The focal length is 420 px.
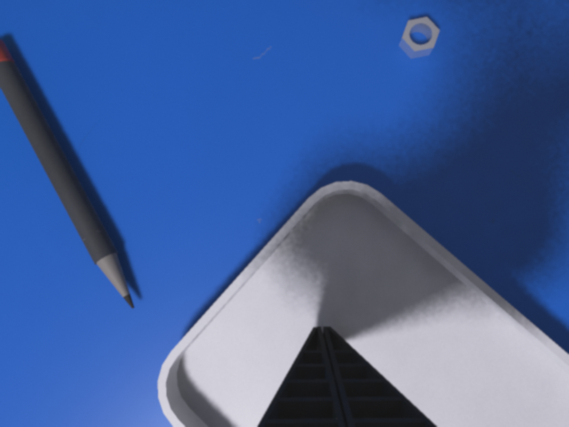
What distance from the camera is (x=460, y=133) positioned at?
0.554ft

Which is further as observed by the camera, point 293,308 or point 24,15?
point 24,15

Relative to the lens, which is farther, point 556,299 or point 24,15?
point 24,15

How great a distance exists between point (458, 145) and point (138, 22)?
5.65 inches

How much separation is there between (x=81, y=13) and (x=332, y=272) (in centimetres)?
15.4

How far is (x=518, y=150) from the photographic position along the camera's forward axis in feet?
0.55

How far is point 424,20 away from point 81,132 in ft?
0.48

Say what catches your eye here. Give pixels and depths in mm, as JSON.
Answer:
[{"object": "pen", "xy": [60, 173], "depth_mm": 170}, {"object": "tray", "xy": [377, 310], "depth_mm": 163}, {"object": "nut", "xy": [423, 28], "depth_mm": 170}]

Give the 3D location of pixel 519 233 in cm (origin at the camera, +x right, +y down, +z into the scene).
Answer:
(9.1, 0.8, 16.4)

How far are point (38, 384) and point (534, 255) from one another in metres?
0.20

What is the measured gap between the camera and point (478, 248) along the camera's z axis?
0.17 metres

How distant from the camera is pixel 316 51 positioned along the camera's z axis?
6.93 inches

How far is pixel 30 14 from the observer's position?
186mm

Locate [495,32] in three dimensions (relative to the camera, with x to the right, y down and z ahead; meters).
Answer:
(0.085, -0.073, 0.171)

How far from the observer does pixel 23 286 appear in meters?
0.18

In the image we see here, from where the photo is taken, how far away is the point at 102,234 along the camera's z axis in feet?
0.55

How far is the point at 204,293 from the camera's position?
171mm
